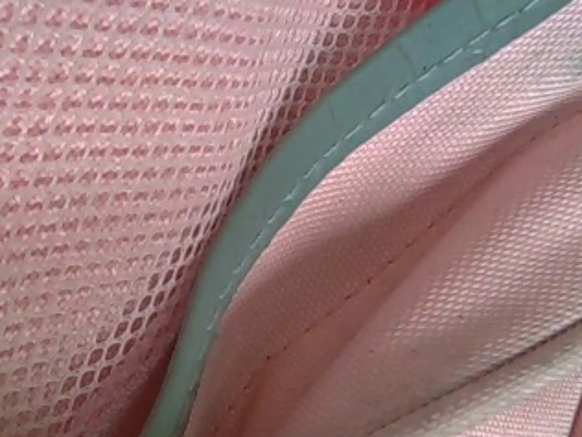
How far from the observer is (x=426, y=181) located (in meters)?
0.102

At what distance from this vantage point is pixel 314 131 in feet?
0.311

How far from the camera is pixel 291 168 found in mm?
94

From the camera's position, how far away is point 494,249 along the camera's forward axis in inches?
3.72

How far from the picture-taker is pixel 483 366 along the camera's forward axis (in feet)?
0.286
